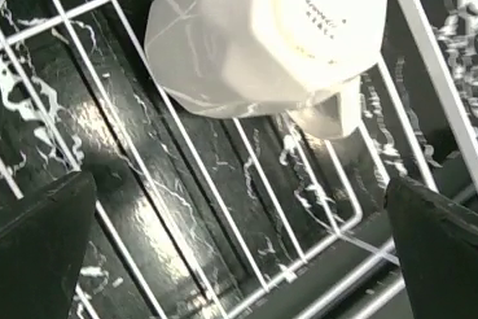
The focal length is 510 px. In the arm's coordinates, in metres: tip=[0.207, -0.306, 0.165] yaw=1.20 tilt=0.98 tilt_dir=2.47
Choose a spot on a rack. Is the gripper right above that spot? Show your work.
Rack: at (7, 47)
Spot straight below the gripper: (136, 167)
Error right in the image ≈ -0.069 m
Error up in the image ≈ 0.060 m
Image right, in the arm's axes = (cos(yaw), sin(yaw)) = (cos(1.20), sin(1.20)) = (0.362, 0.932)
Image up, in the arm's axes = (-sin(yaw), cos(yaw)) = (-0.932, 0.362)
Move = error right × image right + error up × image up = -0.069 × (0.362, 0.932) + 0.060 × (-0.932, 0.362) = (-0.081, -0.043) m
Goal = tip + move = (0.207, -0.306) + (-0.081, -0.043) = (0.126, -0.349) m
Distance to move = √((-0.081)² + (-0.043)²) = 0.092 m
Lined up (within 0.02 m)? 0.092 ≥ 0.02, so no
